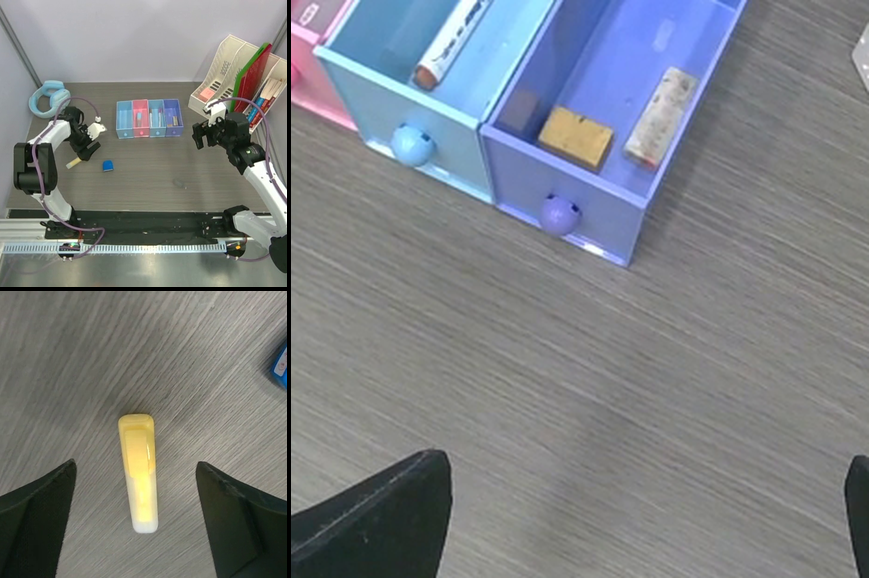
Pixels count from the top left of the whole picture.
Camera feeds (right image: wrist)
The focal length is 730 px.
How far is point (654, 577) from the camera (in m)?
0.343
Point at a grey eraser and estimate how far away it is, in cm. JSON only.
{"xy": [662, 114], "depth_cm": 37.2}
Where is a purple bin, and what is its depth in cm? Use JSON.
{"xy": [703, 12], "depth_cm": 39.9}
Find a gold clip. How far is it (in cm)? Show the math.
Pixel: (576, 137)
Edges: (547, 123), (605, 151)
Span in pixels = √((605 - 547)² + (151 - 123)²) = 64 px
Actual span ≈ 3.2 cm
Depth = focal length · actual span / span in pixels = 730 · 3.2 / 64 = 36.5 cm
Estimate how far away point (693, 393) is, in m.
0.362
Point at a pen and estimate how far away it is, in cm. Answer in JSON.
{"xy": [461, 23], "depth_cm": 37.2}
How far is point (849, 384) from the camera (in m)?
0.371
